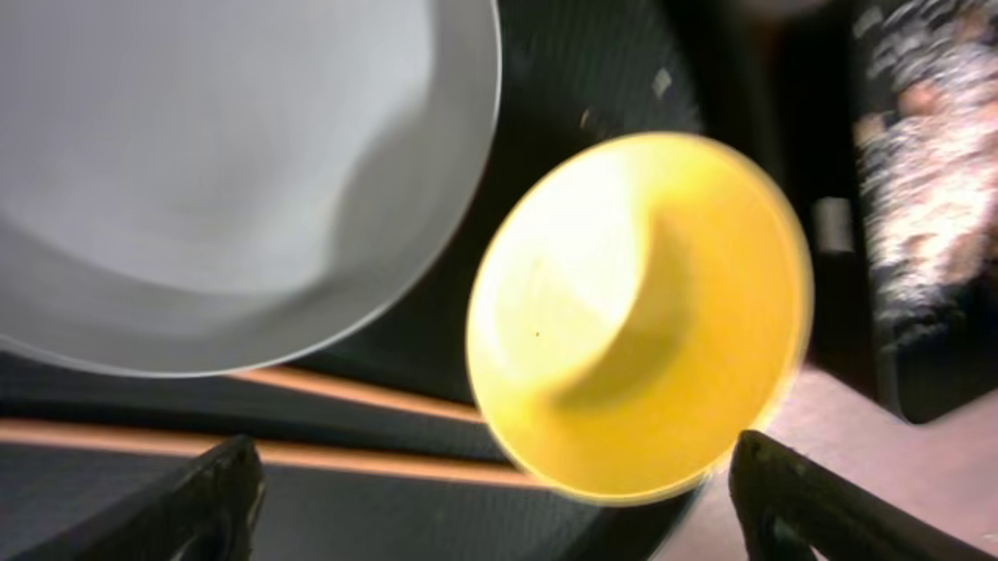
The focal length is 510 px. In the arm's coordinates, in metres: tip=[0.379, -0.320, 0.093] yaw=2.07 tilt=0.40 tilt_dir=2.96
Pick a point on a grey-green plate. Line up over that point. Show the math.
Grey-green plate: pixel (205, 156)
Where the gripper would land: (429, 333)
Gap right in the image ≈ -0.071 m
Gap up in the image ≈ 0.062 m
Image right, in the arm's axes = (cos(yaw), sin(yaw)) = (cos(2.07), sin(2.07)) = (-0.479, 0.878)
Image up, in the arm's axes = (-sin(yaw), cos(yaw)) = (-0.878, -0.479)
Move = gap right × image right + gap up × image up = -0.071 × (-0.479, 0.878) + 0.062 × (-0.878, -0.479) = (-0.020, -0.092) m
Target = tip + move = (0.379, -0.320) + (-0.020, -0.092) = (0.359, -0.412) m
Distance to move = √((-0.020)² + (-0.092)²) = 0.094 m
Already lined up (within 0.02 m)? 0.094 ≥ 0.02, so no
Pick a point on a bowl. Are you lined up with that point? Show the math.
Bowl: pixel (640, 314)
Where the gripper would land: (429, 333)
Gap right in the image ≈ 0.084 m
Gap up in the image ≈ 0.006 m
Image right, in the arm's axes = (cos(yaw), sin(yaw)) = (cos(2.07), sin(2.07)) = (-0.479, 0.878)
Image up, in the arm's axes = (-sin(yaw), cos(yaw)) = (-0.878, -0.479)
Move = gap right × image right + gap up × image up = 0.084 × (-0.479, 0.878) + 0.006 × (-0.878, -0.479) = (-0.046, 0.071) m
Target = tip + move = (0.379, -0.320) + (-0.046, 0.071) = (0.333, -0.249) m
Distance to move = √((-0.046)² + 0.071²) = 0.085 m
Lined up (within 0.02 m)? 0.085 ≥ 0.02, so no
